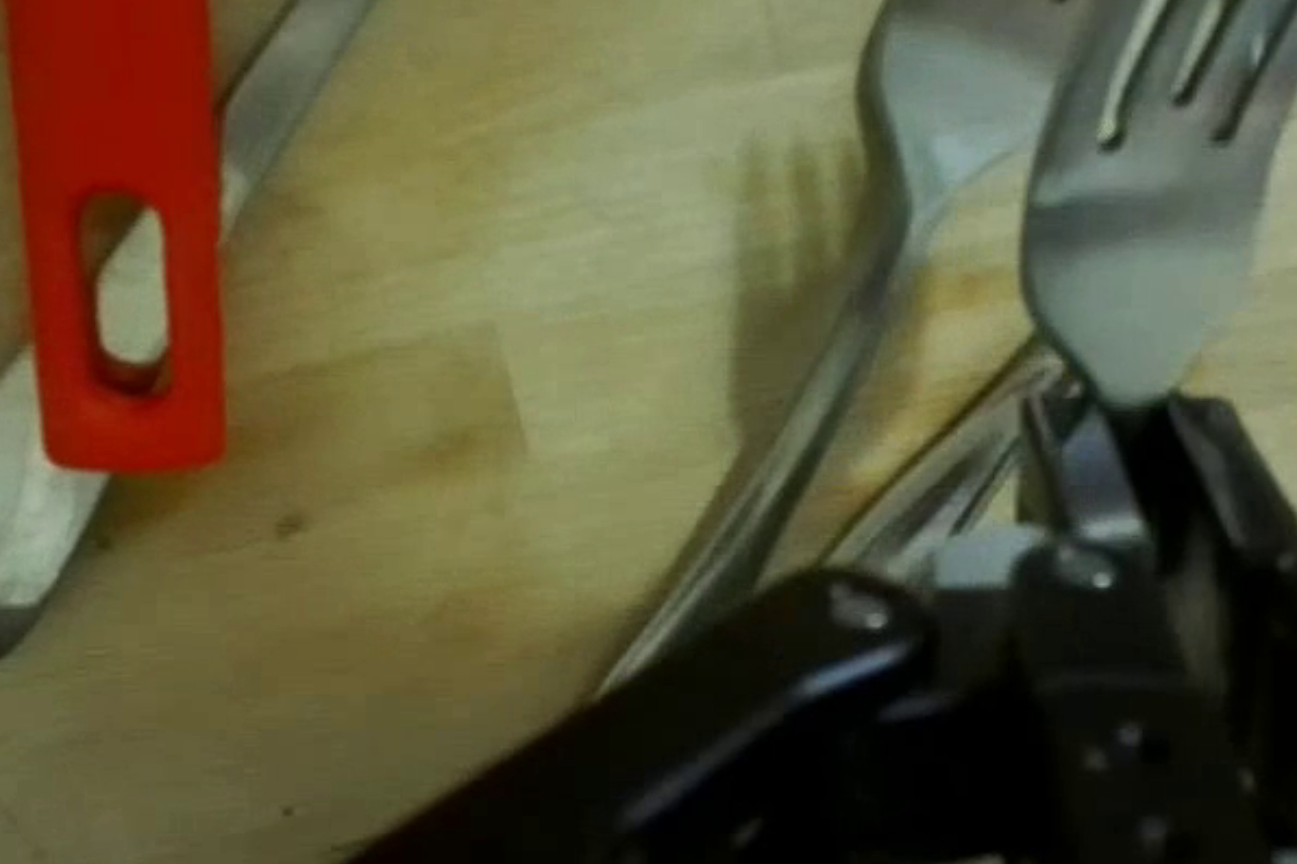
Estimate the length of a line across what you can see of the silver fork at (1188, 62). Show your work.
Physical size ≈ 2.1 cm
Edge pixels: (1108, 31), (1290, 102)
Apparent size = √((1290 - 1108)² + (102 - 31)²) = 195 px
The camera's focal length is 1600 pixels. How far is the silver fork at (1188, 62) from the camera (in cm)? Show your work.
Distance = focal length · physical size / apparent size = 1600 · 2.1 / 195 = 17.2 cm
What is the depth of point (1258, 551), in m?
0.135
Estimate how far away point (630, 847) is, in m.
0.095
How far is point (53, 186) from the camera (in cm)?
17.3
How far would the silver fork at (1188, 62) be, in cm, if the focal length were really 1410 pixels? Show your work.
Distance = focal length · physical size / apparent size = 1410 · 2.1 / 195 = 15.2 cm
